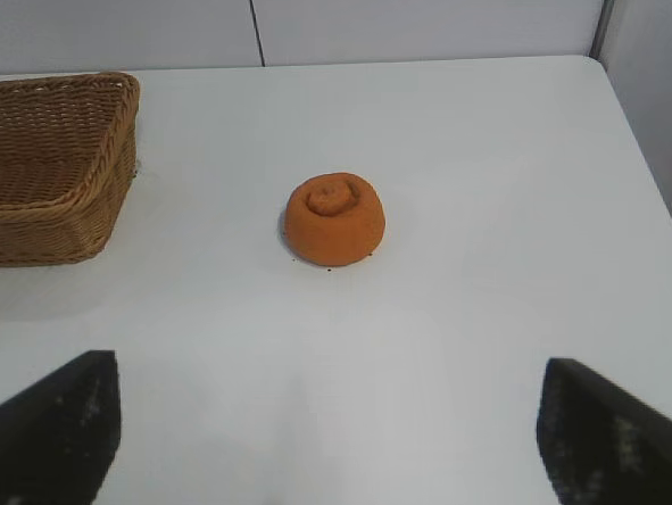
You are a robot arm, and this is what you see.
1. Now find how far the spot at pixel (43,31) is from the spot at pixel (489,502). Measure in cm.
70
2. Please compute the straight-line distance between the spot at pixel (34,166) and the spot at pixel (439,18). Measure in cm.
46
3. Distance of the spot at pixel (489,502) from the lens? Measure in cm.
35
4. How far is the spot at pixel (43,31) beyond the spot at pixel (272,336) as seen from the camera? Measure in cm.
27
